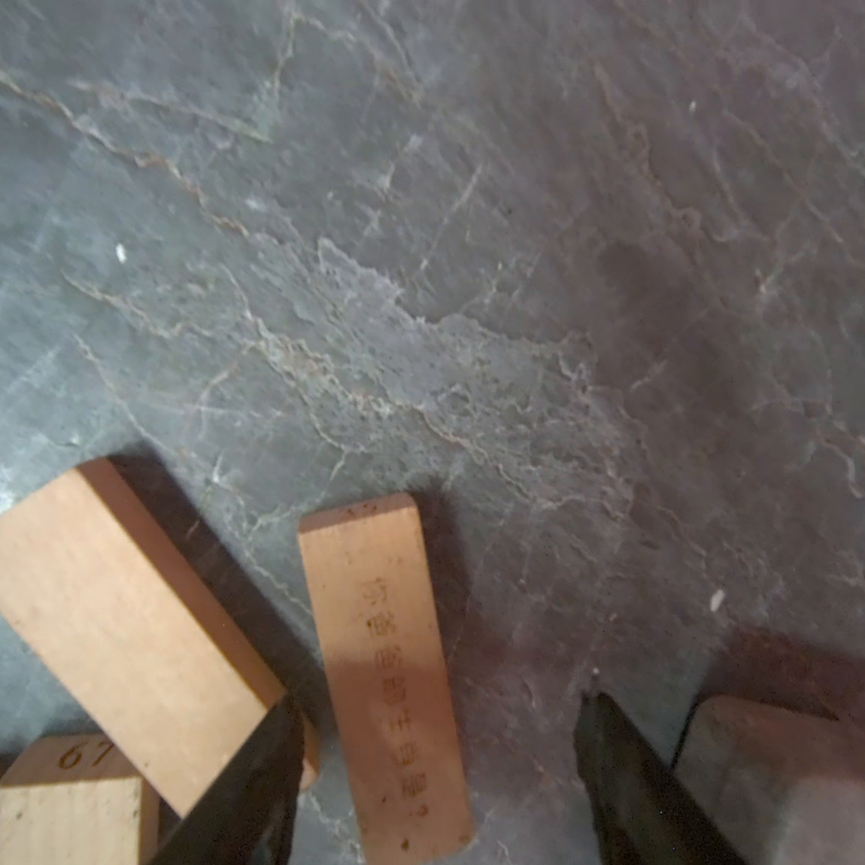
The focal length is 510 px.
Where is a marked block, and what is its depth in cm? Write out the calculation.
Location: (363, 550)
Edge pixels: (331, 698), (446, 675)
Span in pixels = √((446 - 331)² + (698 - 675)²) = 117 px
Real span ≈ 2.4 cm
Depth = focal length · real span / span in pixels = 510 · 2.4 / 117 = 10.5 cm
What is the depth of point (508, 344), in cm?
12.2
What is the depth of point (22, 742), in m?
0.105
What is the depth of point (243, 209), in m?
0.106
